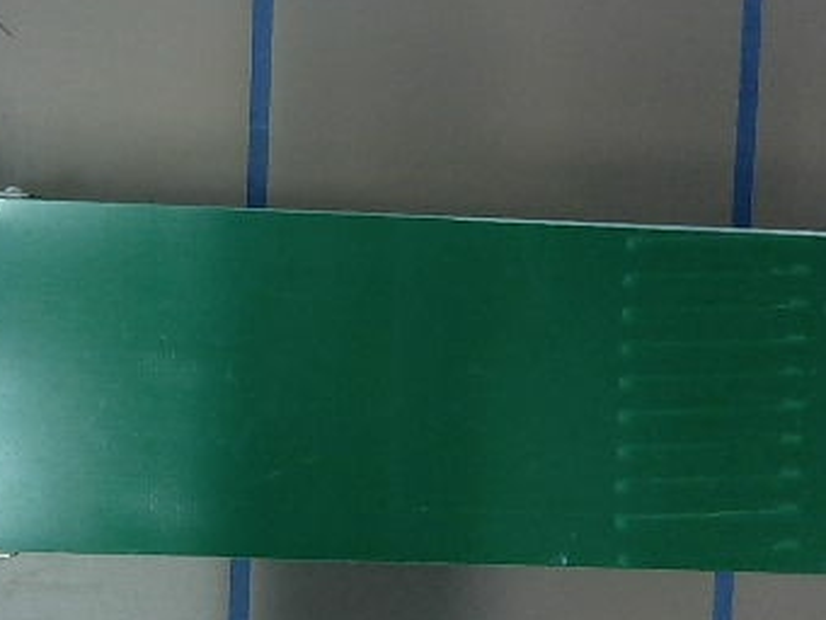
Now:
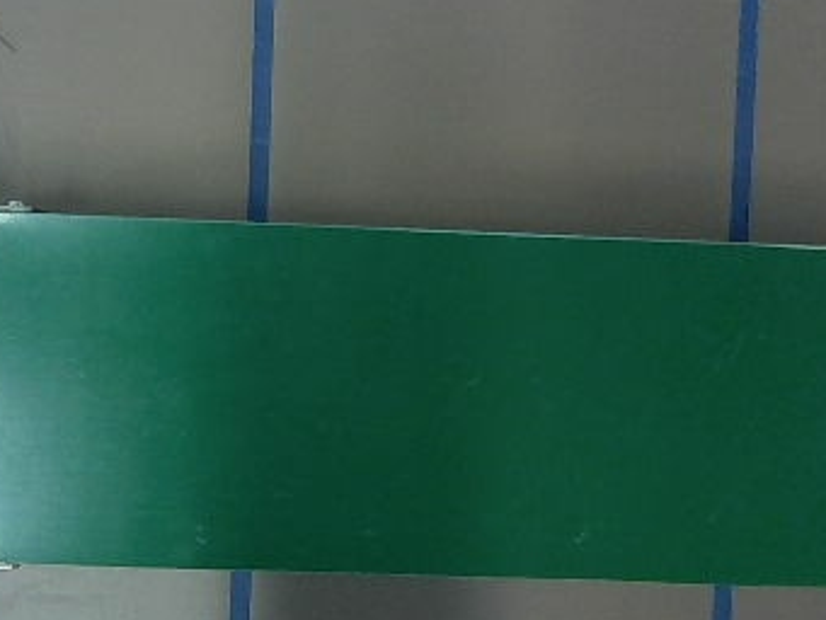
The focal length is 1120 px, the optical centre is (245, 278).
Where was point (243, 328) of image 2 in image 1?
[241, 314]
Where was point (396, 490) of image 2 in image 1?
[395, 477]
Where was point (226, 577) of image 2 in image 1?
[225, 565]
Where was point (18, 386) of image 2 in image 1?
[15, 373]
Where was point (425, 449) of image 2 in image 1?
[424, 435]
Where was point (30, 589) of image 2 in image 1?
[28, 577]
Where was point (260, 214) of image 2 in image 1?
[259, 199]
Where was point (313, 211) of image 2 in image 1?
[312, 197]
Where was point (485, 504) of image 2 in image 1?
[485, 491]
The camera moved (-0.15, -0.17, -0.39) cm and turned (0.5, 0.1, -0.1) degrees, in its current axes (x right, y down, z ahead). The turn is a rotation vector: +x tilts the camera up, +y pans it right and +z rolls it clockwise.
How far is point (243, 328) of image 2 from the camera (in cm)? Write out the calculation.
Match in image 1: (241, 314)
Lens distortion: small
Without the rotation = (241, 314) rotated by (-0.5, -0.1, 0.1) degrees = (239, 324)
Parallax in x = 239 - 243 = -4 px, too small to triangulate
Estimated depth ≈ 48.7 cm
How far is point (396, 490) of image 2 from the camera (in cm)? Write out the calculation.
Match in image 1: (395, 477)
Lens distortion: small
Without the rotation = (395, 477) rotated by (-0.5, -0.1, 0.1) degrees = (393, 487)
Parallax in x = 393 - 396 = -3 px, too small to triangulate
Estimated depth ≈ 48.9 cm
